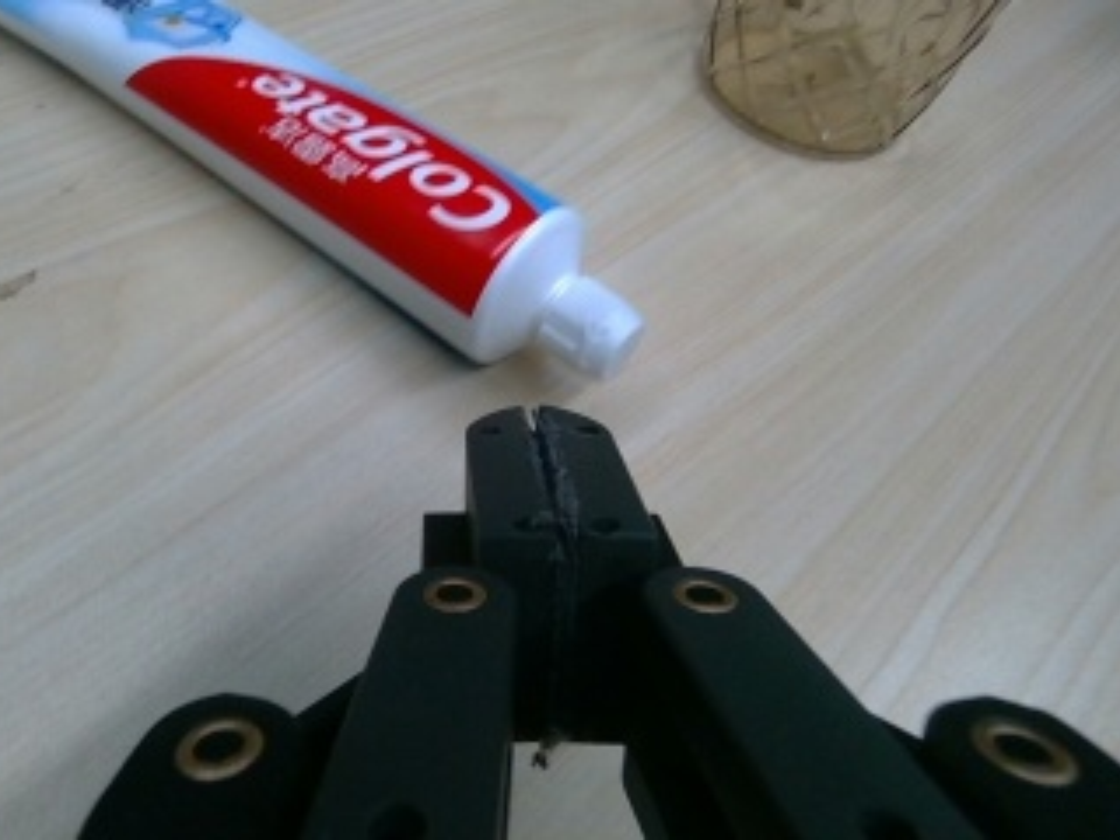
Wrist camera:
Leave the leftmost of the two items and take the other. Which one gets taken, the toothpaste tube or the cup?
The cup

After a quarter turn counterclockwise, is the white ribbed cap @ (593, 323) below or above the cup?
Below

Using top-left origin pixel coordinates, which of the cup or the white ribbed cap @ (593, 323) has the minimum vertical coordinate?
The cup

